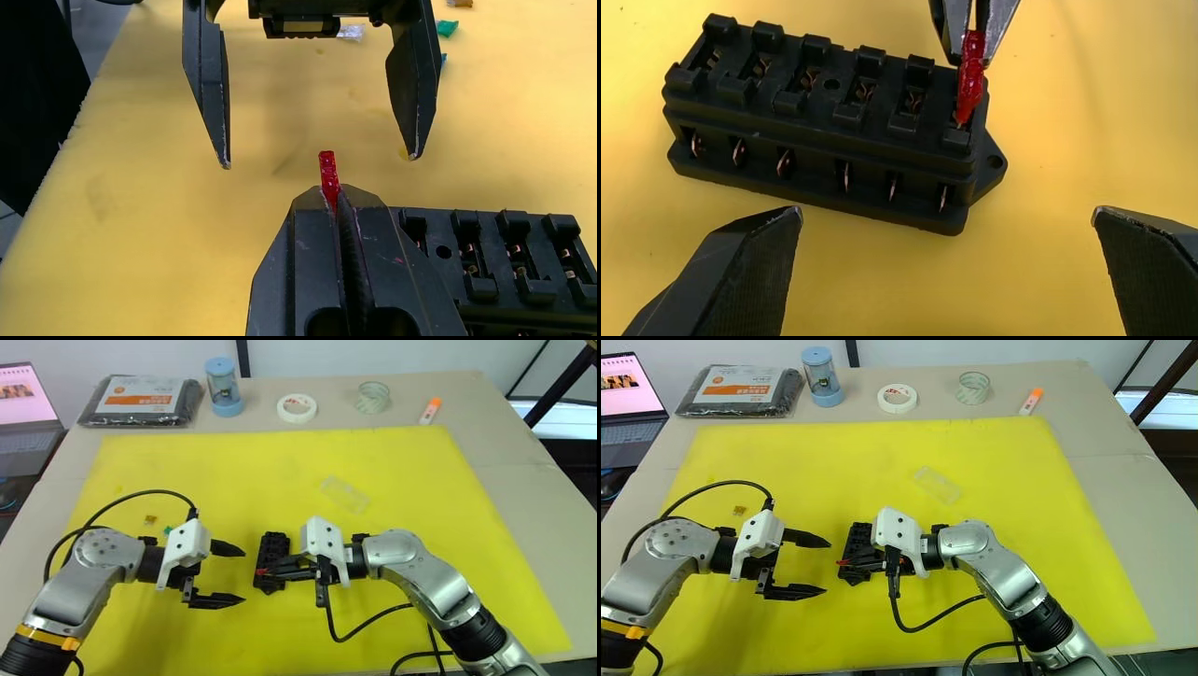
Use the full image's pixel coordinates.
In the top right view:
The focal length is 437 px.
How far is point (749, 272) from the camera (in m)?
0.071
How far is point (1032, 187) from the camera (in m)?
0.144
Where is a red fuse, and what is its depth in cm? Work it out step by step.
Position in the image: (971, 79)
Edges: (967, 122), (975, 31)
Apparent size = √((975 − 967)² + (122 − 31)²) = 91 px
Actual size ≈ 2.4 cm
Distance = focal length × actual size ÷ apparent size = 437 × 2.4 ÷ 91 = 11.5 cm
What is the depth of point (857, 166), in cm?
12.5
